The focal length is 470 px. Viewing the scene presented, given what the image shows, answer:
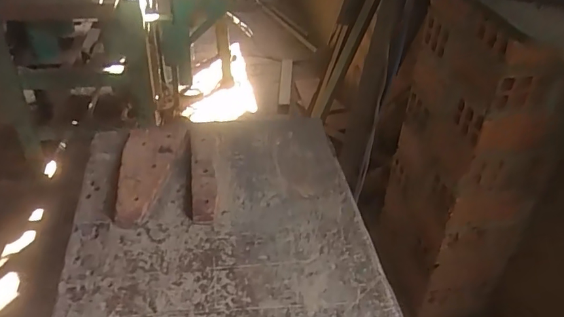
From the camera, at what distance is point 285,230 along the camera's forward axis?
77.1cm

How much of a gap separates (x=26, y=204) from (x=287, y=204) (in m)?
1.446

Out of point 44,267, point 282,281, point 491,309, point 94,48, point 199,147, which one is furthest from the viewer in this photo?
point 94,48

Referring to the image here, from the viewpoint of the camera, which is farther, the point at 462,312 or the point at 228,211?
the point at 462,312

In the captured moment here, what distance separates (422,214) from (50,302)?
1176mm

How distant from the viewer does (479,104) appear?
1.004 m

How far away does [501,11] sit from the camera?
0.702 metres

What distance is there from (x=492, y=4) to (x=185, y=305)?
2.030ft

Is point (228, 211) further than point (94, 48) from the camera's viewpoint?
No

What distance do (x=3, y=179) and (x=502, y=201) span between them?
1.761 metres

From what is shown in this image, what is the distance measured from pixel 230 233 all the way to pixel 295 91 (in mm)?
1688

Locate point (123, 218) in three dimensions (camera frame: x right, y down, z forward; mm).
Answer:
(-257, 97, 765)

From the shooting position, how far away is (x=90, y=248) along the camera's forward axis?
0.727 metres

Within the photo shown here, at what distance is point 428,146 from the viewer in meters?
1.251

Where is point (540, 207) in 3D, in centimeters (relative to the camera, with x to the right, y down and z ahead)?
(63.4, 12.1, 115.9)

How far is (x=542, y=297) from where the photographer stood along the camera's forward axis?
1146 millimetres

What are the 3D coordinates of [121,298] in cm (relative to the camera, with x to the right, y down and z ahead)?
(-22.3, 19.4, 65.7)

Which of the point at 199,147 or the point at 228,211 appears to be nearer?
the point at 228,211

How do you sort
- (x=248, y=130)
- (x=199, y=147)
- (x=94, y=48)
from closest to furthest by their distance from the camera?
(x=199, y=147), (x=248, y=130), (x=94, y=48)

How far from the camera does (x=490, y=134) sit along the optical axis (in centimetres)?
102.5

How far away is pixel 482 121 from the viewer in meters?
1.014

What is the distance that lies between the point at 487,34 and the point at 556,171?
1.314 feet

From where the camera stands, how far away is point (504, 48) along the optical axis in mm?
904
